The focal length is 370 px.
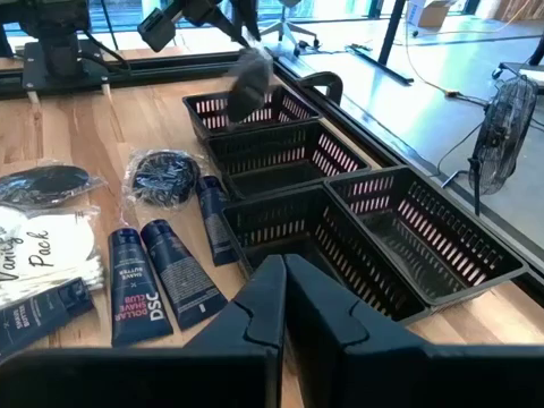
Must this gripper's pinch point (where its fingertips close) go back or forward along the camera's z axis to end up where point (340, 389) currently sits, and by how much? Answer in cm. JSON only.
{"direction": "back", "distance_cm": 5.0}

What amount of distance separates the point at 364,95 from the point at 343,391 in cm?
291.6

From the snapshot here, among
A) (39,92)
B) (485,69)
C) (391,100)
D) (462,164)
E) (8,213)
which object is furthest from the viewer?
(485,69)

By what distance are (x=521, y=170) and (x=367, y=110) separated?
3.248 ft

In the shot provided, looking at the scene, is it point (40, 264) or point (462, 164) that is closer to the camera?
point (40, 264)

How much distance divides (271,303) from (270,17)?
3722 millimetres

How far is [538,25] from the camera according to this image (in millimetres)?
4761

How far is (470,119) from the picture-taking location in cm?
262.1

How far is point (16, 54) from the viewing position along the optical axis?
648 millimetres

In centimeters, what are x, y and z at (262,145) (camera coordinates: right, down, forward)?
(-1.2, -7.0, 44.4)

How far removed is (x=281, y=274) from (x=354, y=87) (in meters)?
2.993

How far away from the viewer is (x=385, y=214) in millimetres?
418

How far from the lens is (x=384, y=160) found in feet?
1.622

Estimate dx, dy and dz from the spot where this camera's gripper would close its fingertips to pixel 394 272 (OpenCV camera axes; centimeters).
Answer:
(8.9, 3.4, 17.8)

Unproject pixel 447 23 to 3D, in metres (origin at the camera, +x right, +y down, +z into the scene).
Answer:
(2.078, -2.150, 4.454)

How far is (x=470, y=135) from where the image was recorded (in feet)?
7.954

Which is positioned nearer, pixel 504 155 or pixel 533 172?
pixel 504 155

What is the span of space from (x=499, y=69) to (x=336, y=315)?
156.02 inches

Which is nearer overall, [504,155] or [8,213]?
[8,213]

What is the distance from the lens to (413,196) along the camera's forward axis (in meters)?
0.402

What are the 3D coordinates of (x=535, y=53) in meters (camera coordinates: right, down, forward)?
(2.230, -1.273, 3.207)

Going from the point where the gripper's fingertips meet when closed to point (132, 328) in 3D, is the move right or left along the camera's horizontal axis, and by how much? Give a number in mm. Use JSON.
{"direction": "left", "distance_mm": 109}

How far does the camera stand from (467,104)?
110.29 inches

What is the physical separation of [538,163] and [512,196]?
0.488 metres

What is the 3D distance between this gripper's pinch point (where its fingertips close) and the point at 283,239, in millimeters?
263

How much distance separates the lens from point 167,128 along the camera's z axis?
51.8cm

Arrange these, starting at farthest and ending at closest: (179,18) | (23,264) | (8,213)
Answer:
(179,18)
(8,213)
(23,264)
